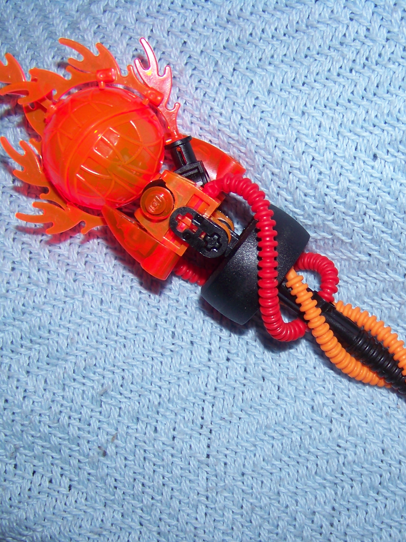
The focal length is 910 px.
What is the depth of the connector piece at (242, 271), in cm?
23.4
